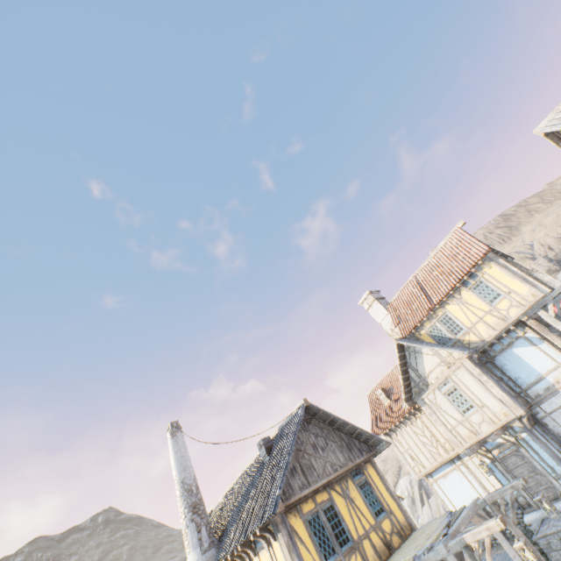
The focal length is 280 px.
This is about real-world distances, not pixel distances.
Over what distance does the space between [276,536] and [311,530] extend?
1236 millimetres

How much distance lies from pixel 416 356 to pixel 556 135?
12.0 meters

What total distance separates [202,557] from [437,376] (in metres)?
14.0

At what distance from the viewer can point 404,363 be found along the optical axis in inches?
670

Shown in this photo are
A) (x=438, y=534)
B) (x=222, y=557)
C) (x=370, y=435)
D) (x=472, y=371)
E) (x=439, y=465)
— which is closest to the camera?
(x=438, y=534)

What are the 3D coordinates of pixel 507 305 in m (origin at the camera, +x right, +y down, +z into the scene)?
(11.14, 1.22, 13.73)

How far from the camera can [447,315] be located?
15750 mm

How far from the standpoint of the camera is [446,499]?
16781 millimetres

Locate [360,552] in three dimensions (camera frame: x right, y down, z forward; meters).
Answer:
(2.77, 9.42, 9.70)

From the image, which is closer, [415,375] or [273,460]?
[273,460]

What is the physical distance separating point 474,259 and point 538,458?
931 cm

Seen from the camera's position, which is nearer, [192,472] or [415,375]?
[192,472]

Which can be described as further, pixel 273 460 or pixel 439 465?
pixel 439 465

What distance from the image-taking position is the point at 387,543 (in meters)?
10.4

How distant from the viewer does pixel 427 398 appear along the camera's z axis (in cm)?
1595

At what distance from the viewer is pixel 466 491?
1594 cm

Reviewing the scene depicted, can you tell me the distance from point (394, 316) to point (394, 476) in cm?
6259

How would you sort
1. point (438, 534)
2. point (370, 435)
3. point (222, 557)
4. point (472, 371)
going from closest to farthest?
point (438, 534) < point (222, 557) < point (370, 435) < point (472, 371)

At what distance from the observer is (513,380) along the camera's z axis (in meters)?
13.8

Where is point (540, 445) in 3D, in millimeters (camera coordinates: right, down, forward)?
(11365, 7225, 12266)

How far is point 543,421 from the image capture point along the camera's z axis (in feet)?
42.4

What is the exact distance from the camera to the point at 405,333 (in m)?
17.2

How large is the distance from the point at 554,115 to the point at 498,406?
40.0 ft
